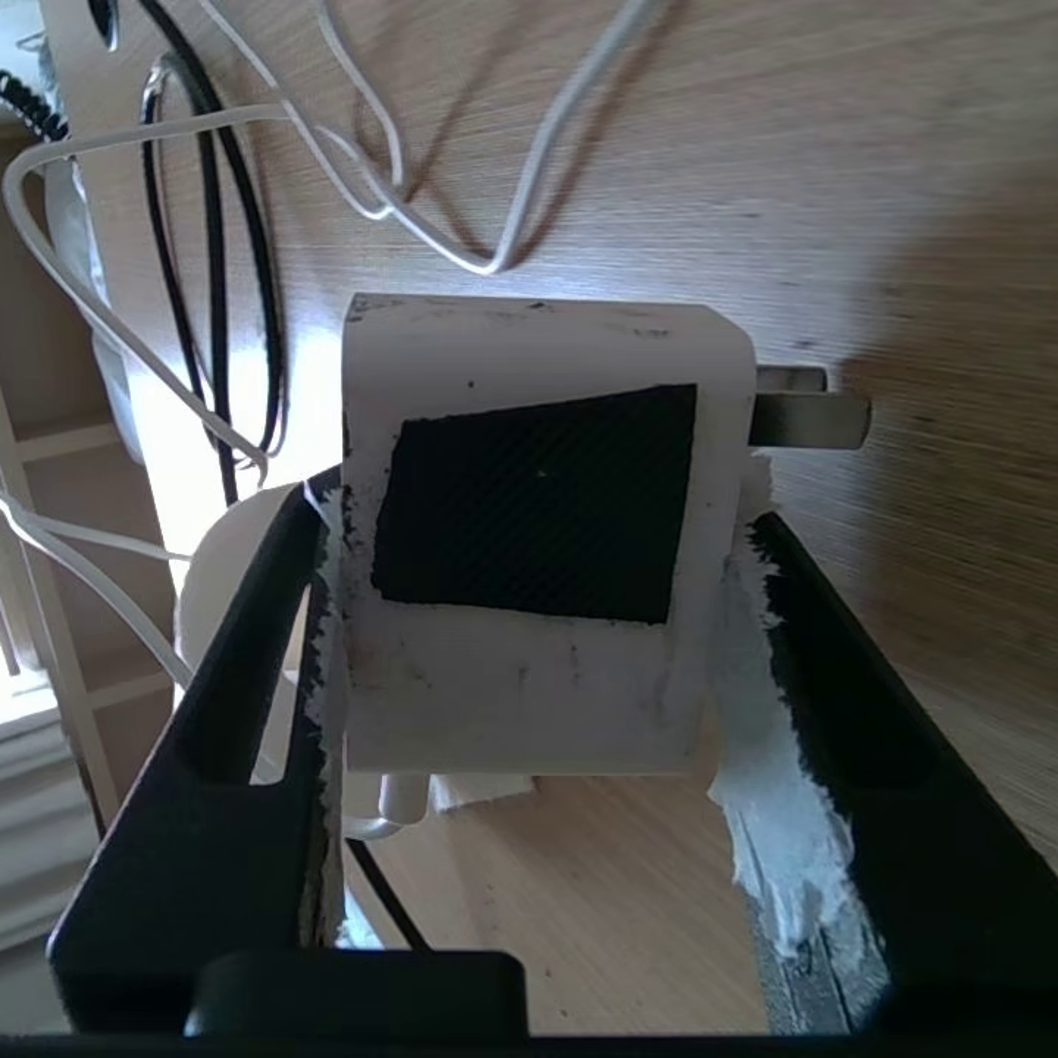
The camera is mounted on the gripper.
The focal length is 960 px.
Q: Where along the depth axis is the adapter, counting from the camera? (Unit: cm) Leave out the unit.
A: 11.2
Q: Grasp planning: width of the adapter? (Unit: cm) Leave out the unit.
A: 4.6
